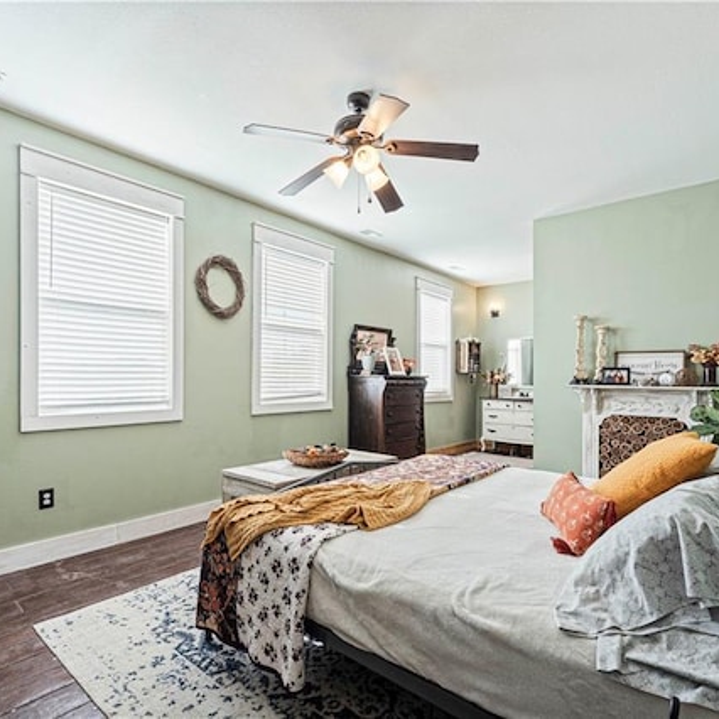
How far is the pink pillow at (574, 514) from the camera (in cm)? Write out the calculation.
Opposite edges: (599, 494), (558, 553)
True span ≈ 25.0 cm
Apparent span = √((599 − 558)² + (553 − 494)²) = 72 px
Focal length ≈ 480 px
Distance = focal length × true span ÷ apparent span = 480 × 25.0 ÷ 72 = 166.7 cm
